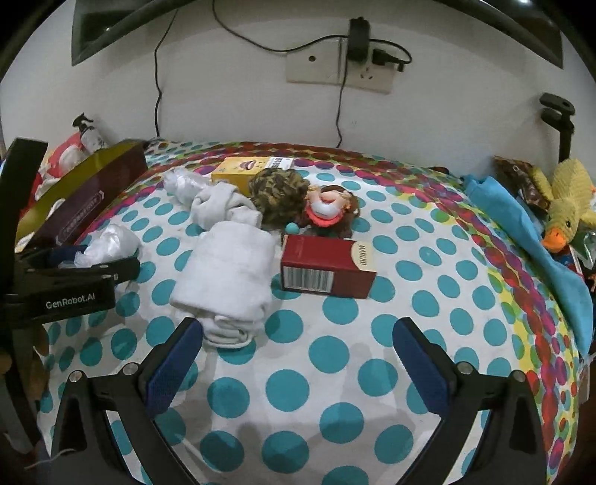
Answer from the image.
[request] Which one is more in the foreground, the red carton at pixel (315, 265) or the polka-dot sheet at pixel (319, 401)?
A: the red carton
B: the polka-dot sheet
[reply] B: the polka-dot sheet
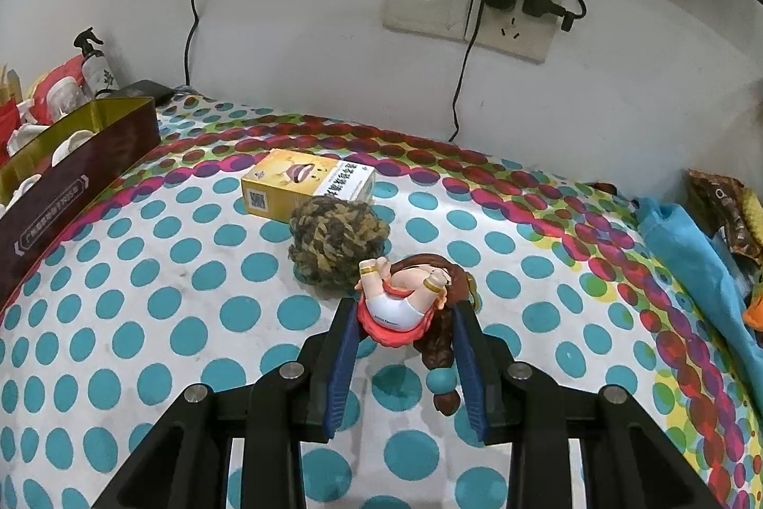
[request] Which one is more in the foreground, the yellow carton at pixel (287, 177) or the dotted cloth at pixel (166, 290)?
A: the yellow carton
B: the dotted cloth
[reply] B: the dotted cloth
